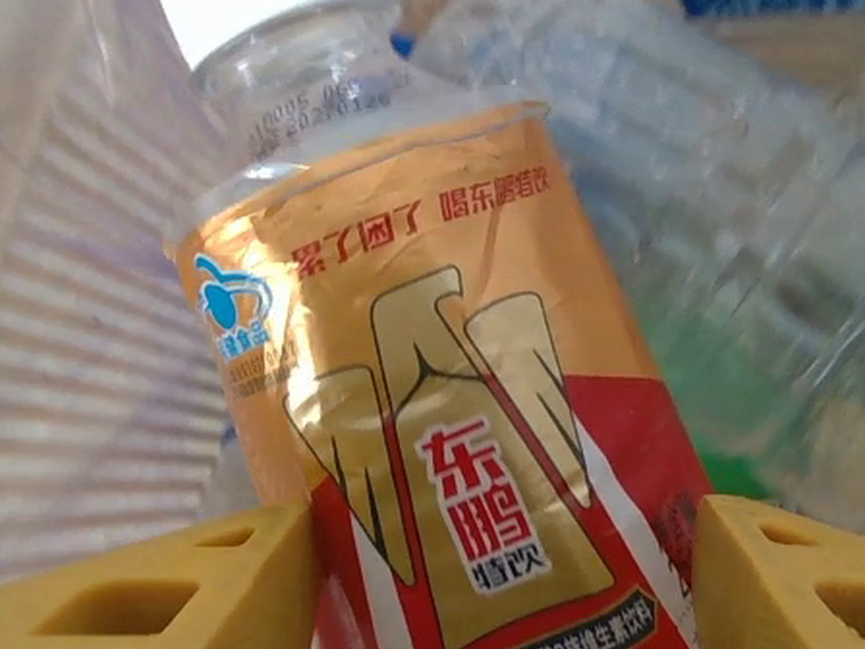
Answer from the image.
Report the depth value at the bottle at (448,418). Answer in m. Roughly is fine. 0.09
Which direction along the image's vertical axis must the gripper shift to point at the bottle at (448,418)? up
